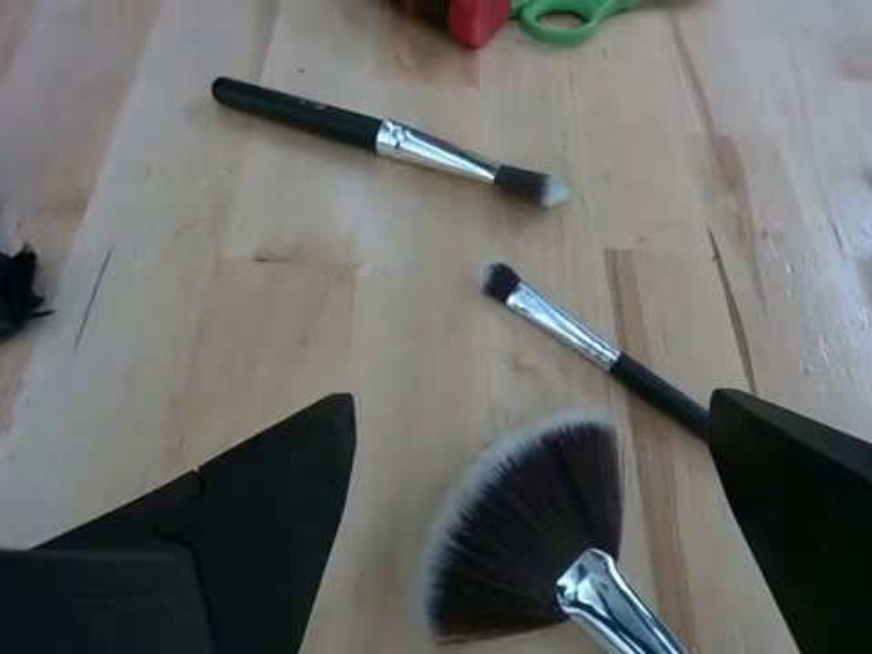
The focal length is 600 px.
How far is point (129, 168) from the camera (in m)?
0.205
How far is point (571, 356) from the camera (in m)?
0.194
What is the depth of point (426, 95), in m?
0.242
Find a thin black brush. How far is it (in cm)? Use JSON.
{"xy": [500, 282], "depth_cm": 19.9}
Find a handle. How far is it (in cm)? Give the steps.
Pixel: (331, 120)
Edge pixels: (213, 89), (377, 135)
Size in the image = √((377 - 213)² + (135 - 89)²) = 170 px
Real size ≈ 6.4 cm
Depth = focal length × real size / size in the image = 600 × 6.4 / 170 = 22.6 cm
